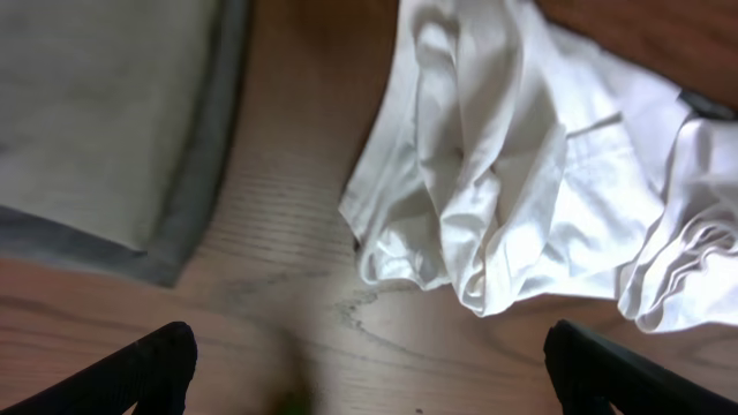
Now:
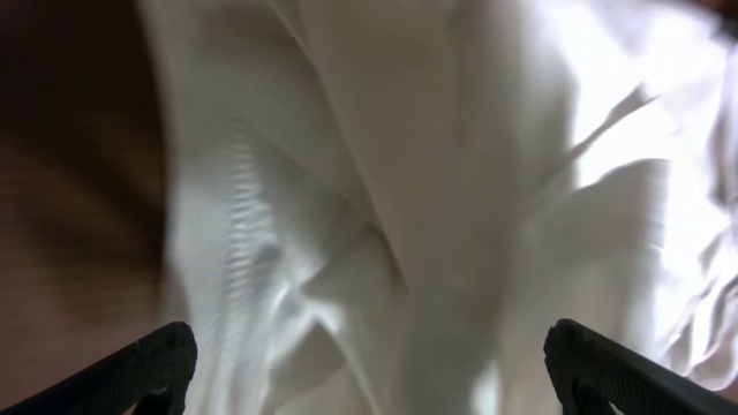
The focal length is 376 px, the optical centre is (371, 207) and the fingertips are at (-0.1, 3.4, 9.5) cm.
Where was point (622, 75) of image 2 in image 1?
[606, 107]
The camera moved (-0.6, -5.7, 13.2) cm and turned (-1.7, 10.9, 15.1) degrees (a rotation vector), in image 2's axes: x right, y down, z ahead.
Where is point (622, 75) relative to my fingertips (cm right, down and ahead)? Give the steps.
Same point in image 1: (606, 107)
Lens distortion: small
Without the rotation = (606, 107) rotated by (1.7, -10.9, -15.1) degrees = (487, 59)
Parallax in x = 487 - 622 = -135 px
Pixels from centre = 487 - 371 = 116 px
Depth = (focal length · move right - pixels from centre · move ahead) / parallax = (376 · (-0.6) - 116 · 13.2) / (-135) = (-225.6 - 1531.2) / (-135) = -1756.8 / (-135) = 13.0 cm
Right of the camera = (x - centre x) · depth / focal length = (622 - 371) · 13.0 / 376 = 8.7 cm
Down from the camera = (y - centre y) · depth / focal length = (75 - 207) · 13.0 / 376 = -4.6 cm
From the fingertips = (right, down, depth) - fingertips = (8.7, -4.6, 13.0) - (-0.1, 3.4, 9.5) = (8.8, -8.0, 3.5) cm
Between the fingers? no
